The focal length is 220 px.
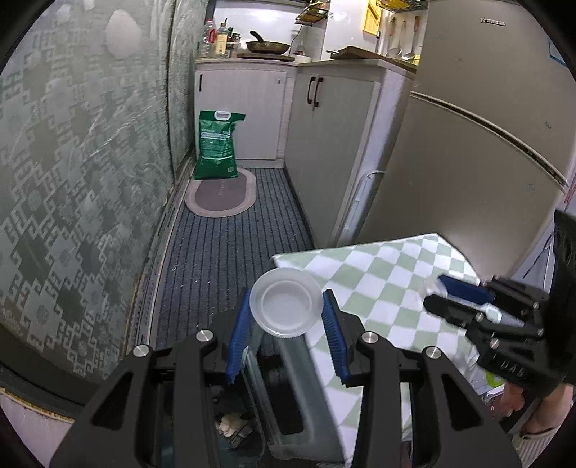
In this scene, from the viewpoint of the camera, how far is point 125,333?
0.404 metres

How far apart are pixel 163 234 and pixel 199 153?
65.5cm

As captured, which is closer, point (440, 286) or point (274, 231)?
point (440, 286)

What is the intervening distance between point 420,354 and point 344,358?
0.103 feet

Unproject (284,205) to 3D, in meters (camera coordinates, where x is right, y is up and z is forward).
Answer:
(-0.006, 0.175, 1.150)

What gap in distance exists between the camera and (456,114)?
0.873 feet

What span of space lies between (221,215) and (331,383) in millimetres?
965

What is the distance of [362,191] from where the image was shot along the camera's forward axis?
0.609 metres

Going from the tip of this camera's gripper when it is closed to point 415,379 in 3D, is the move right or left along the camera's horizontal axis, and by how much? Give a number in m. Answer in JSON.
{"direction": "right", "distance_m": 0.051}

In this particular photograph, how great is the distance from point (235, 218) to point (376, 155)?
2.271 ft

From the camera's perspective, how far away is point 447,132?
0.301 meters

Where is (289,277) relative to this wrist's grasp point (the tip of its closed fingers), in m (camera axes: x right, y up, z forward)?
(0.002, 0.012, 0.000)

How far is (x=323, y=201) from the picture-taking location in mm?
798

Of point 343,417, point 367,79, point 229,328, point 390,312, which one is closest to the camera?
point 229,328

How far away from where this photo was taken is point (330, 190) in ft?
2.401

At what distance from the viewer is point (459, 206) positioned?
0.987 ft

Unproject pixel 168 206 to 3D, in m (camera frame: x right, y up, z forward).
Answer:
(-0.497, 0.136, 0.833)

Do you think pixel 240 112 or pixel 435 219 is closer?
pixel 435 219

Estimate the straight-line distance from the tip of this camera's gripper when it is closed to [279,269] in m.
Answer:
0.016

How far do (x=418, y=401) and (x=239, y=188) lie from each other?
125.4cm

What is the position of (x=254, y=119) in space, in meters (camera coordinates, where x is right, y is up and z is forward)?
(-0.194, 0.727, 1.203)

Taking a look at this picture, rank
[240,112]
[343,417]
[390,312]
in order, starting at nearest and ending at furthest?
[343,417] → [390,312] → [240,112]

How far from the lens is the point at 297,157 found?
44.15 inches

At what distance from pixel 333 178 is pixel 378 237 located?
10.04 inches

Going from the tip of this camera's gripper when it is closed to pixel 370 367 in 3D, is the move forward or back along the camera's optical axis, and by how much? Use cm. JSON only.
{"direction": "back", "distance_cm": 6.7}

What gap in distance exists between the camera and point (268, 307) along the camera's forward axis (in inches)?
4.76

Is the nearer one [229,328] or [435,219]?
[229,328]
